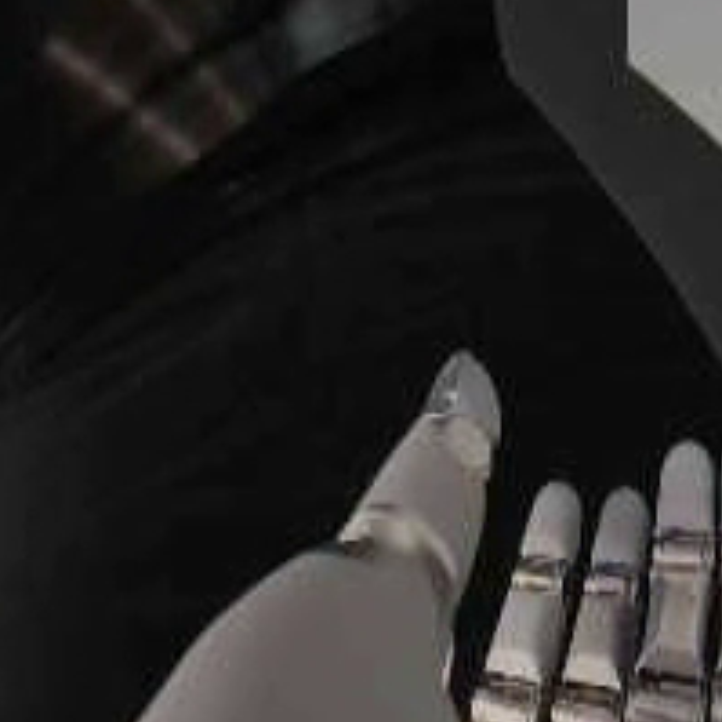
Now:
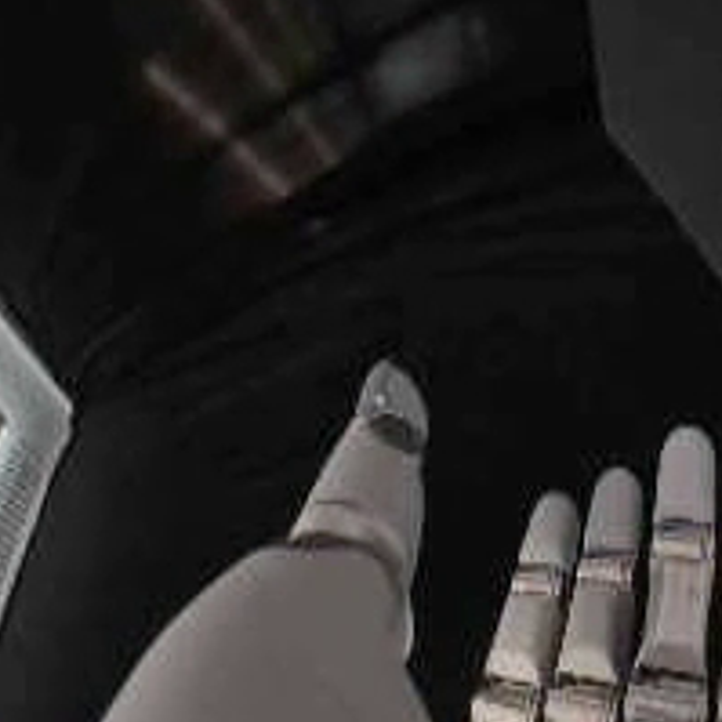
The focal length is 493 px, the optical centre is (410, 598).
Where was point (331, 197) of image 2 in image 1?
[243, 157]
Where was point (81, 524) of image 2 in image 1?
[3, 525]
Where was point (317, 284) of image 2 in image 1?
[227, 252]
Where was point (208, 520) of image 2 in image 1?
[128, 505]
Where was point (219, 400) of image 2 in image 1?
[133, 381]
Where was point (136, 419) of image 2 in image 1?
[51, 410]
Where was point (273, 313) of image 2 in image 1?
[184, 286]
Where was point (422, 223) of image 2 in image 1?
[332, 180]
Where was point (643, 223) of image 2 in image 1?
[557, 165]
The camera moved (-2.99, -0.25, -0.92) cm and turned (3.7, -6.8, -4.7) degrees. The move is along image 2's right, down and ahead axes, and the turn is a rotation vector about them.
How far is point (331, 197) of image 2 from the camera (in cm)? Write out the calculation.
In image 1: (243, 157)
Lens distortion: too large to triangulate
Estimated depth ≈ 123.7 cm
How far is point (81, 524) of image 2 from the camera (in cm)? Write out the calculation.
In image 1: (3, 525)
Lens distortion: too large to triangulate
Estimated depth ≈ 133.5 cm
